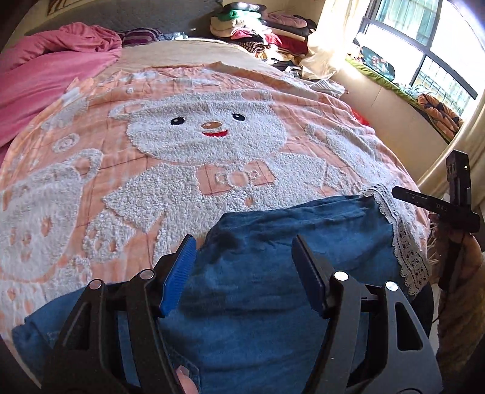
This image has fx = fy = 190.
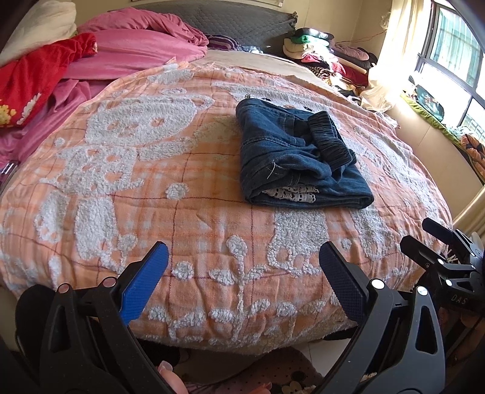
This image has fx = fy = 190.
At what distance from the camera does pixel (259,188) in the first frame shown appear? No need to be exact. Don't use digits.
Nine inches
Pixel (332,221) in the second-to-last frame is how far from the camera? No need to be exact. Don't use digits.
Eight inches
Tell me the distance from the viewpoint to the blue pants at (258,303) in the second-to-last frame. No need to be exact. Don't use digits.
Six inches
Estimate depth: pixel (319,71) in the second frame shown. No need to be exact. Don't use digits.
Fifty-three inches
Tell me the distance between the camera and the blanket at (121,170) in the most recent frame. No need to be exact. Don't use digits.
Eight inches
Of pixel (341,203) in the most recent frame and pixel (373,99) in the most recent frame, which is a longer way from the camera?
Pixel (373,99) in the most recent frame
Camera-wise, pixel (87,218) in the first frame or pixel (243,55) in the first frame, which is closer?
Pixel (87,218) in the first frame
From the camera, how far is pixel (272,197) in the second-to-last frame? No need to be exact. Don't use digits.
Nine inches
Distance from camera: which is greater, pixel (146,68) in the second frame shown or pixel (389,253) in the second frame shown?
Pixel (146,68) in the second frame shown
